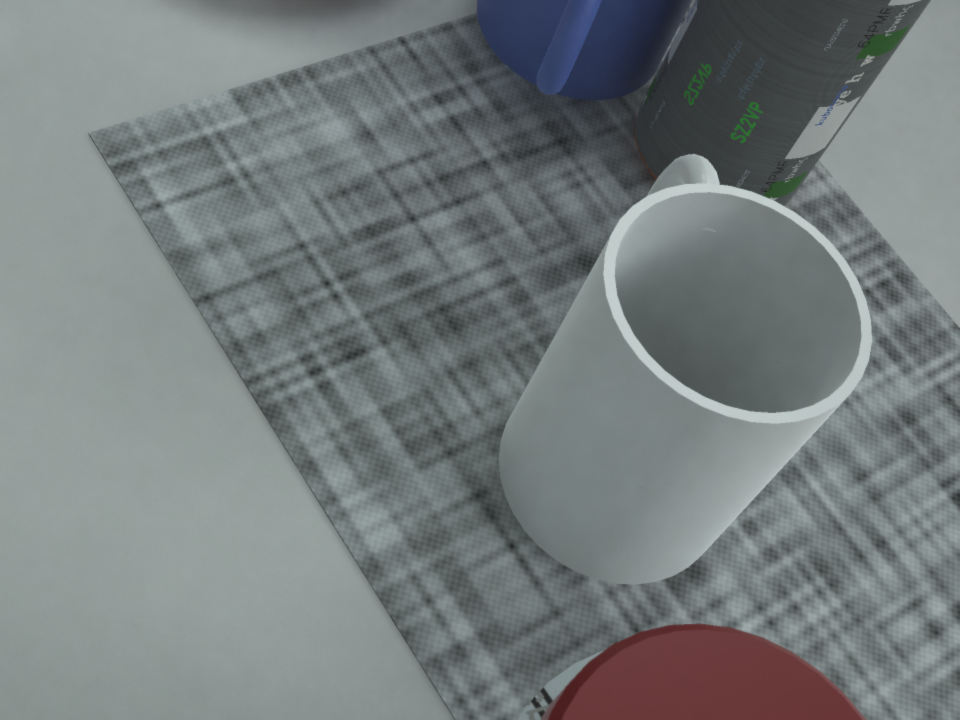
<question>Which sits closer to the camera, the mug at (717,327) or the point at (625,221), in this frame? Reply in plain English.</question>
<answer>Looking at the mug at (717,327) and the point at (625,221), the camera sits closer to the point at (625,221).</answer>
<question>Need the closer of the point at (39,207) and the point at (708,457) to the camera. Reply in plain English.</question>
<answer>Between the point at (39,207) and the point at (708,457), the lens is nearest to the point at (708,457).</answer>
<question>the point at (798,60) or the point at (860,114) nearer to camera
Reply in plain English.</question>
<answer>The point at (798,60) and the point at (860,114) differ in depth, and the closer of them is the point at (798,60).</answer>
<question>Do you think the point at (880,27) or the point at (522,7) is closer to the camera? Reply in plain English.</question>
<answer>Between the point at (880,27) and the point at (522,7), the one more in the foreground is the point at (880,27).</answer>
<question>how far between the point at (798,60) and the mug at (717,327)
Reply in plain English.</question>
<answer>The real-world distance between the point at (798,60) and the mug at (717,327) is approximately 0.091 meters.</answer>
